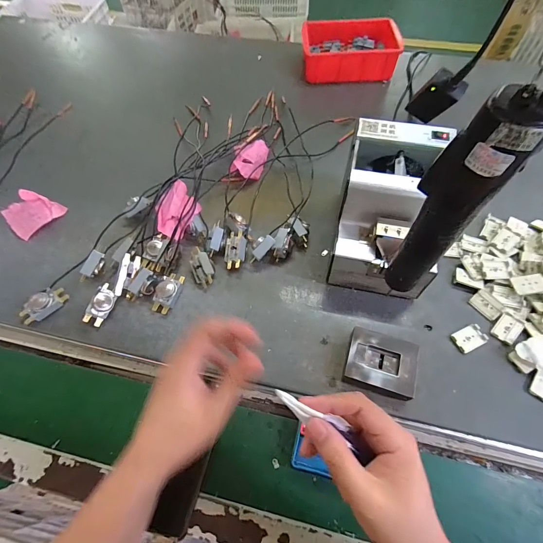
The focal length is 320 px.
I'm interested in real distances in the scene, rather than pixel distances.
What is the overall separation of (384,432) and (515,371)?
0.28 metres

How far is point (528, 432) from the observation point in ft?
1.21

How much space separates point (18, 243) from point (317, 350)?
1.606 ft

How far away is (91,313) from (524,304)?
1.889ft

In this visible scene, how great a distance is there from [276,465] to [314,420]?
0.637 ft

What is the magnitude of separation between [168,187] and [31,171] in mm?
307

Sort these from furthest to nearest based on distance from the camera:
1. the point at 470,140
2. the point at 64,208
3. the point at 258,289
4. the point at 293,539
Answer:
the point at 64,208 → the point at 258,289 → the point at 293,539 → the point at 470,140

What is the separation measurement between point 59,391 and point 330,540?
383 mm

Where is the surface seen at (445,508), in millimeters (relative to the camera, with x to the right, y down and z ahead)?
(211, 288, 385)

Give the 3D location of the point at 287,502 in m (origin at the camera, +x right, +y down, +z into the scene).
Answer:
(0.018, 0.266, 0.365)

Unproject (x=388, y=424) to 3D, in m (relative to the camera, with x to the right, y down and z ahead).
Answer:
(0.084, 0.110, 0.228)

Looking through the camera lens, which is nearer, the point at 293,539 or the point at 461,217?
the point at 461,217

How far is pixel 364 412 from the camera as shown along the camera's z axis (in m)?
0.23

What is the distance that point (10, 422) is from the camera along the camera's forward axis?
41.4cm

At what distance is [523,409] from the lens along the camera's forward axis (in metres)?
0.38

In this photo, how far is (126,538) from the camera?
0.848 ft

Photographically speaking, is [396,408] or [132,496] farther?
[396,408]

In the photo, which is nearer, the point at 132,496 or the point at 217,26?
the point at 132,496

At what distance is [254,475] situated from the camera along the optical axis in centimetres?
37.9

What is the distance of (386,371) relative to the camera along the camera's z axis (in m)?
0.38

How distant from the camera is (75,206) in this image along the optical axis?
2.160 feet

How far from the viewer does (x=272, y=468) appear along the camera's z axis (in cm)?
38.0

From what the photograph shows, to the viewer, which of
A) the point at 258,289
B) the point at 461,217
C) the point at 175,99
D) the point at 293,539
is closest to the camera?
the point at 461,217
